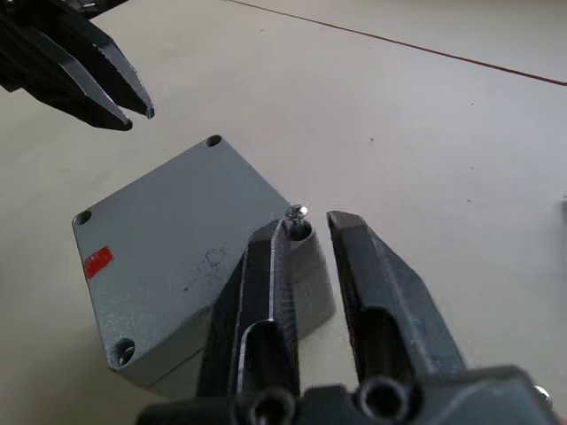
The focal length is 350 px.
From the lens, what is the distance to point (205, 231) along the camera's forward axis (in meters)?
0.119

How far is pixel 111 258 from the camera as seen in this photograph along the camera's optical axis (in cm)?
11.9

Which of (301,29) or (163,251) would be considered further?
(301,29)

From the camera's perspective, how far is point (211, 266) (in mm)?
108

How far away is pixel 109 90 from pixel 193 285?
0.099 meters

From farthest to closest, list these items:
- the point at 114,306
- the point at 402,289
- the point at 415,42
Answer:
the point at 415,42 → the point at 114,306 → the point at 402,289

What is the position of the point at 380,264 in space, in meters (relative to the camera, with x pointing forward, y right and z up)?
(0.071, 0.020, -0.011)

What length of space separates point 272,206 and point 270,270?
0.151 feet

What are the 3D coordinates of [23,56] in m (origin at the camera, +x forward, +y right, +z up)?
(0.129, -0.097, 0.059)

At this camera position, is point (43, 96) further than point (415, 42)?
No

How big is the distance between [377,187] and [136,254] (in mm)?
123

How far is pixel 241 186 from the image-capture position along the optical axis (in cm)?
12.9

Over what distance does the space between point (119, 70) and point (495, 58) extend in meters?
0.231

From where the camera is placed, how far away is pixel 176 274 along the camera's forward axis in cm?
10.9

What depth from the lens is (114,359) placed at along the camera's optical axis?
9.4 cm

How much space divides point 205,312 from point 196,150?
8.0cm

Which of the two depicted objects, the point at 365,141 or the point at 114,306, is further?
the point at 365,141

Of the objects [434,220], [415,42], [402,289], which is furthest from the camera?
[415,42]

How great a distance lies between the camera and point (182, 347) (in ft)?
0.335

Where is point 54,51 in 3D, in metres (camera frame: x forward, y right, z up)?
(0.125, -0.083, 0.058)

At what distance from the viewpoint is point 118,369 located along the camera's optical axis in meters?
0.093

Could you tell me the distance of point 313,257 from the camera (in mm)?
108

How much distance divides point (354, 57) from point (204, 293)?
9.49 inches
